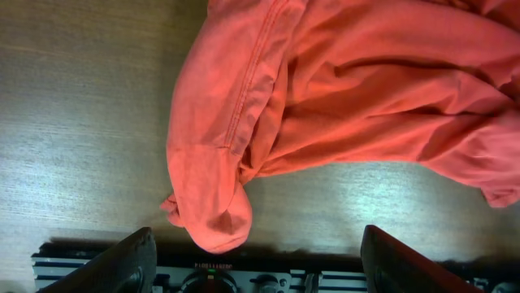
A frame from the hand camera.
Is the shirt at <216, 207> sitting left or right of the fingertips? left
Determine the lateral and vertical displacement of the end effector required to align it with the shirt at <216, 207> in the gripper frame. left 1.8 in, down 3.9 in
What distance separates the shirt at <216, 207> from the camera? 10.5 in
